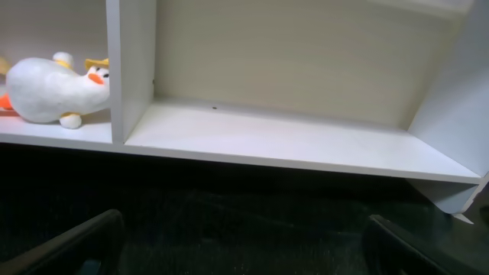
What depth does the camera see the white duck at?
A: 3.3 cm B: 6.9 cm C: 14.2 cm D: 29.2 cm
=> D
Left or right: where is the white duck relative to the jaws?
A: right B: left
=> B
